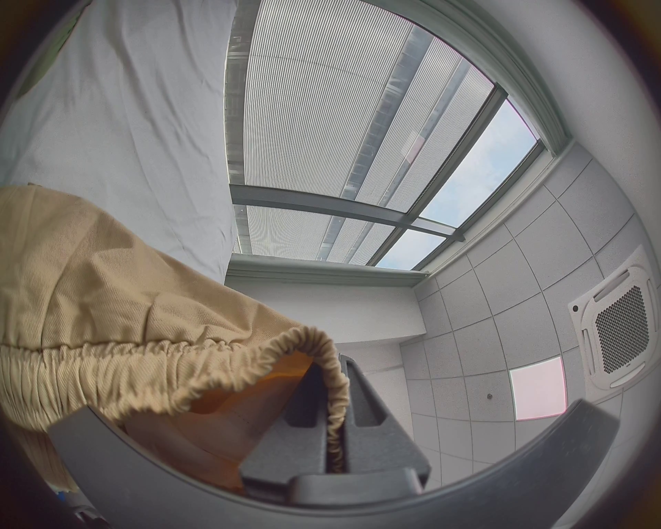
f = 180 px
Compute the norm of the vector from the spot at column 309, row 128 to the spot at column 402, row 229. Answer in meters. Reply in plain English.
The 3D distance between the spot at column 309, row 128 and the spot at column 402, row 229 comes to 1.345m.
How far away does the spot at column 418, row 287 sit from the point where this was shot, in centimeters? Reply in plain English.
The spot at column 418, row 287 appears at a camera distance of 273.1cm.
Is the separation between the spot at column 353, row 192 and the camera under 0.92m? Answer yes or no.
no
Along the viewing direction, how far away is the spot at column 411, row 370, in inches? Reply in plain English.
From where the picture was taken, the spot at column 411, row 370 is about 100.1in away.
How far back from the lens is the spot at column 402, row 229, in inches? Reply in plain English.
Measured from the camera, the spot at column 402, row 229 is 72.2in away.
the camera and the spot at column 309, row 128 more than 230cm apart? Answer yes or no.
no
